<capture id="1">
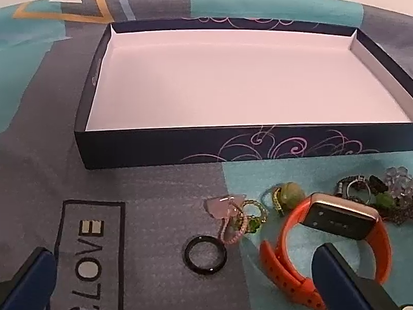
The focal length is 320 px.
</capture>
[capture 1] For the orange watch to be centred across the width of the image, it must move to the left.
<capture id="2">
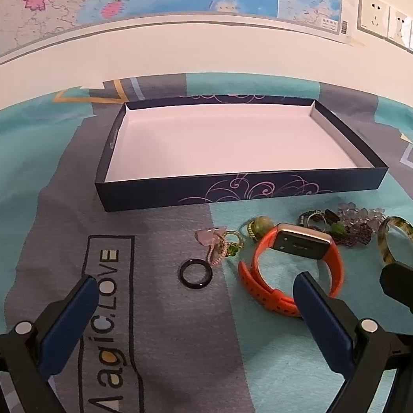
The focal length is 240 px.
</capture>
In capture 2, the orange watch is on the right.
